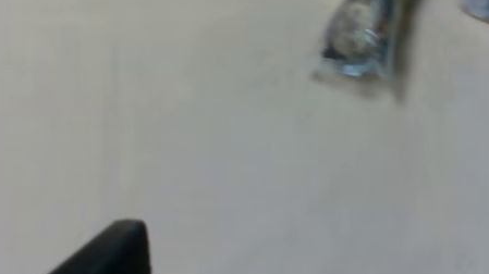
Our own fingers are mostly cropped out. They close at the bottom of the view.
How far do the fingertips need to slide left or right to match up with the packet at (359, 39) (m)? Approximately 0.018m right.
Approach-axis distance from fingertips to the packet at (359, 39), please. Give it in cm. About 23.9cm, forward only.
